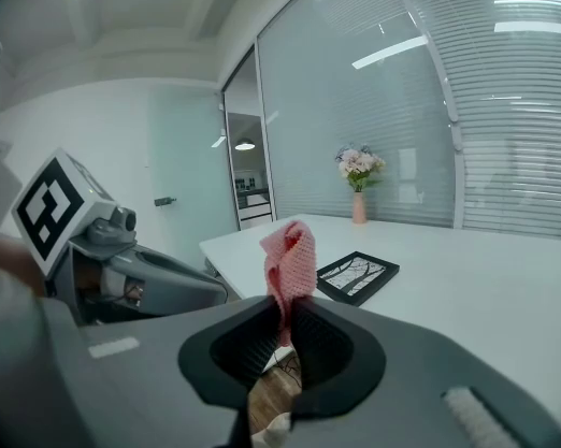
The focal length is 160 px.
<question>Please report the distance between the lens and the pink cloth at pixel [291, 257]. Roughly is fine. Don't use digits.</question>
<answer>one hundred seven millimetres</answer>
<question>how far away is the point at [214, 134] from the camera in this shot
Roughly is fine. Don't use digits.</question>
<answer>one thousand seven hundred twenty millimetres</answer>
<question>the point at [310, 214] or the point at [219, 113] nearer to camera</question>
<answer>the point at [310, 214]</answer>
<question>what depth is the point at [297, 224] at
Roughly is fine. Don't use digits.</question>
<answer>one hundred fourteen millimetres</answer>
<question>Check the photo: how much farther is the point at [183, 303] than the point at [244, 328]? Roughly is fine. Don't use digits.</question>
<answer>forty millimetres</answer>
